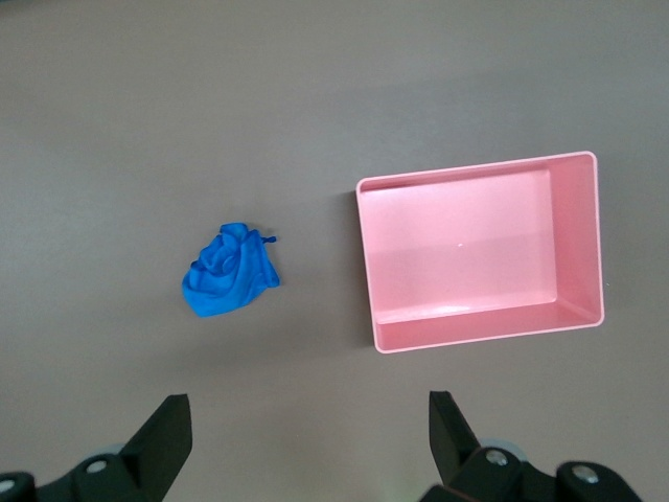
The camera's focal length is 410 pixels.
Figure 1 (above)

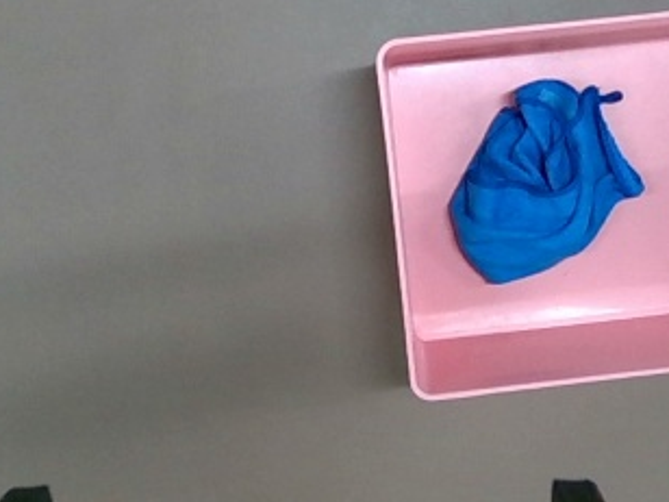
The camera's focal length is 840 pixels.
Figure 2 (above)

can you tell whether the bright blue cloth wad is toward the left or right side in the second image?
right
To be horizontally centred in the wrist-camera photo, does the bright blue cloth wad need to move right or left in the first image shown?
right
